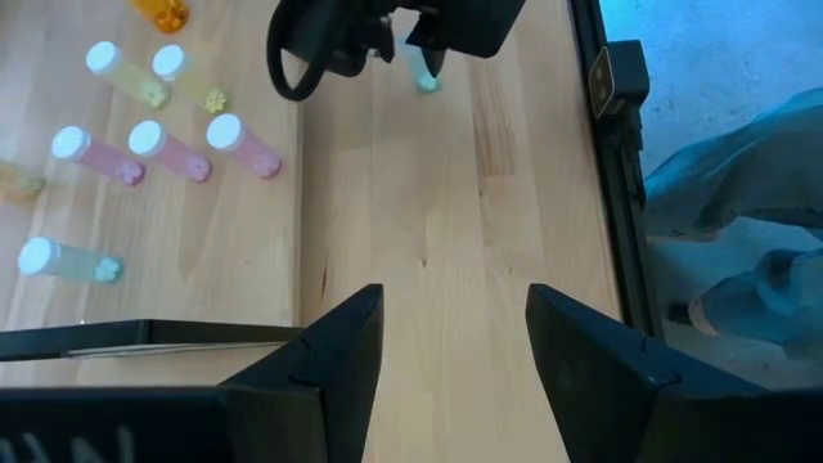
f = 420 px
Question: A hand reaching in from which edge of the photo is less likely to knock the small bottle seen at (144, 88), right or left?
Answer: right

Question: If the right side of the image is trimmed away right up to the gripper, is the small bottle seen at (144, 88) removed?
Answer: no

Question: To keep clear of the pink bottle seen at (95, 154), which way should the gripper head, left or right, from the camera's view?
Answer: right

